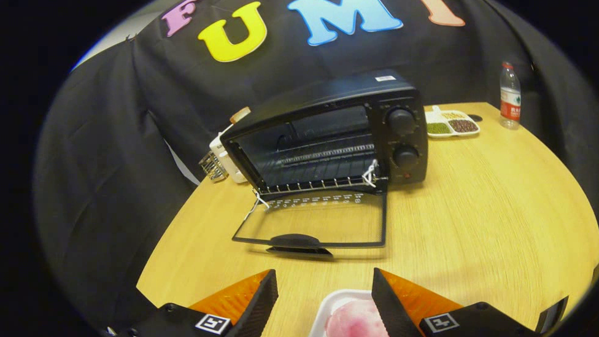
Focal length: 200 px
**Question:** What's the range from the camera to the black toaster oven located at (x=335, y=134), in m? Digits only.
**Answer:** 0.496

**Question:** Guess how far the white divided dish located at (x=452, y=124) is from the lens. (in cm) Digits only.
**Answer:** 37.8

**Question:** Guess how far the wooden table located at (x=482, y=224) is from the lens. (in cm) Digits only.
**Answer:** 17.6

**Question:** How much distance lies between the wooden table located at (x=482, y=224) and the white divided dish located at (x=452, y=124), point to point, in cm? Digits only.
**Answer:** 32.0

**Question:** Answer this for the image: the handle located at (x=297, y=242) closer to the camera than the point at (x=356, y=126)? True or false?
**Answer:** True.

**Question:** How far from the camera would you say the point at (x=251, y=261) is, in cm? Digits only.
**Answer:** 30.9

